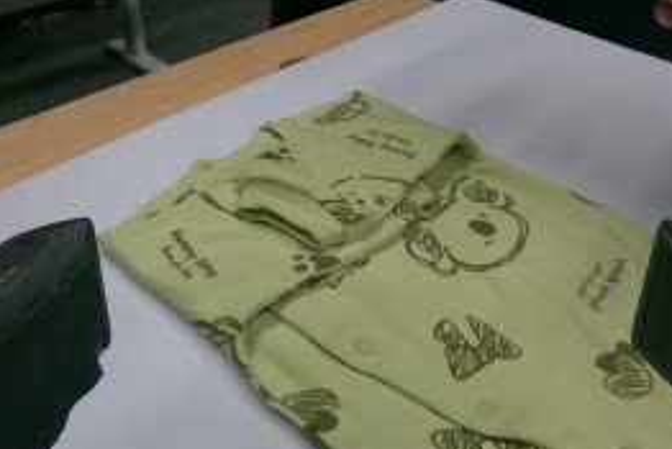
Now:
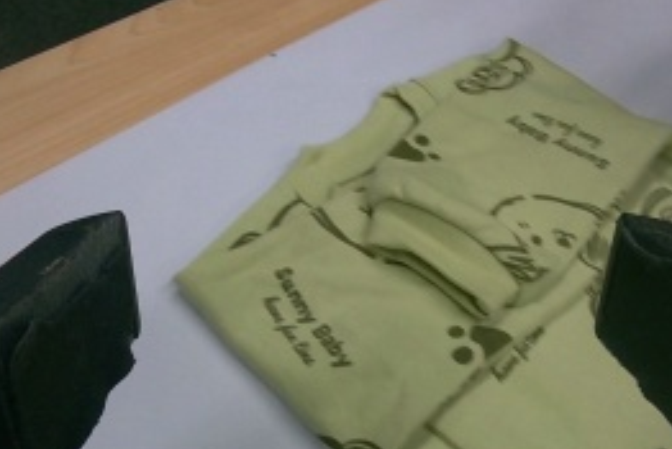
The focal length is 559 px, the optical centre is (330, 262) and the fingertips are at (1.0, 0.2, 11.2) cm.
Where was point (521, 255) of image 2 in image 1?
[344, 205]
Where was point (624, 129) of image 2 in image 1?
[427, 134]
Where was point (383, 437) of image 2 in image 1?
[236, 311]
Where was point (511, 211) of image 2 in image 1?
[344, 186]
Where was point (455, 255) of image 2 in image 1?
[297, 209]
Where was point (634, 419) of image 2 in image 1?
[429, 304]
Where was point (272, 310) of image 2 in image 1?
[167, 254]
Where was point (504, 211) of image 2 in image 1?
[338, 186]
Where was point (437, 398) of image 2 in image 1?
[277, 291]
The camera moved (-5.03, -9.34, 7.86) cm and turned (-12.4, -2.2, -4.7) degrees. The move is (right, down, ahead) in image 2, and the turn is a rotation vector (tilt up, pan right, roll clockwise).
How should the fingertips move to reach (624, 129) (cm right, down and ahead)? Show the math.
In image 1: (427, 134)
Lens distortion: small
Corrected for the turn = (427, 134) rotated by (12.4, 2.2, 4.7) degrees = (474, 7)
Disparity in x = 474 - 624 = -150 px
Pixels from centre = 474 - 330 = 144 px
Depth = (focal length * move right - pixels from centre * move ahead) / disparity = (559 * (-5.03) - 144 * 7.86) / (-150) = (-2811.77 - 1131.84) / (-150) = -3943.61 / (-150) = 26.3 cm
Right of the camera = (x - centre x) * depth / focal length = (624 - 330) * 26.3 / 559 = 13.8 cm
Down from the camera = (y - centre y) * depth / focal length = (129 - 262) * 26.3 / 559 = -6.3 cm
Offset = (right, down, depth) - fingertips = (13.8, -6.3, 26.3) - (1.0, 0.2, 11.2) = (12.8, -6.5, 15.1) cm
Would closing now pinch that exact spot? no
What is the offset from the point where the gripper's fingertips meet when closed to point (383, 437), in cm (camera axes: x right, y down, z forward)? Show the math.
In image 1: (236, 311)
Lens distortion: small
Corrected for the turn = (236, 311) rotated by (12.4, 2.2, 4.7) degrees = (259, 183)
Disparity in y = 183 - 437 = -254 px
Pixels from centre = 183 - 262 = -79 px
Depth = (focal length * move down - pixels from centre * move ahead) / disparity = (559 * (-9.34) - (-79) * 7.86) / (-254) = (-5221.06 - (-620.94)) / (-254) = -4600.12 / (-254) = 18.1 cm
Right of the camera = (x - centre x) * depth / focal length = (383 - 330) * 18.1 / 559 = 1.7 cm
Down from the camera = (y - centre y) * depth / focal length = (437 - 262) * 18.1 / 559 = 5.7 cm
Offset = (right, down, depth) - fingertips = (1.7, 5.7, 18.1) - (1.0, 0.2, 11.2) = (0.7, 5.5, 6.9) cm
Would closing now pinch that exact spot? no
